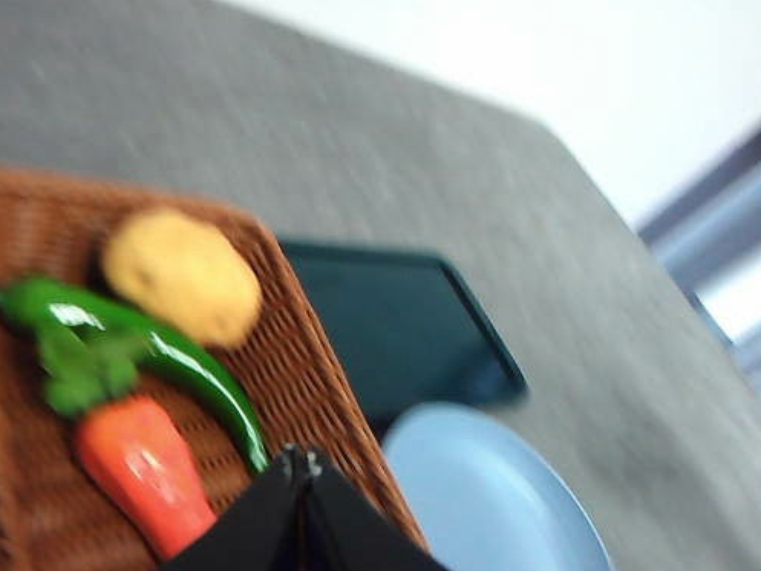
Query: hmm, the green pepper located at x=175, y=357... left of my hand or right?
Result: Looks like left.
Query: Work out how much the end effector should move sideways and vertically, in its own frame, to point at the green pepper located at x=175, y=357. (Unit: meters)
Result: Move the gripper 0.063m left and 0.063m down.
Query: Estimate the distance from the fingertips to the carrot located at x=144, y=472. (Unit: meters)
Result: Estimated at 0.176m.
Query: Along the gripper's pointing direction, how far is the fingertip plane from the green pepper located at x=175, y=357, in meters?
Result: It's 0.207m.
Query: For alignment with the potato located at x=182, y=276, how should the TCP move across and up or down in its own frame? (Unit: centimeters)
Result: It's 5.9cm left and 2.4cm down in the gripper's frame.
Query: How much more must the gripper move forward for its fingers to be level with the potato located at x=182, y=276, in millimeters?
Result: About 219mm.
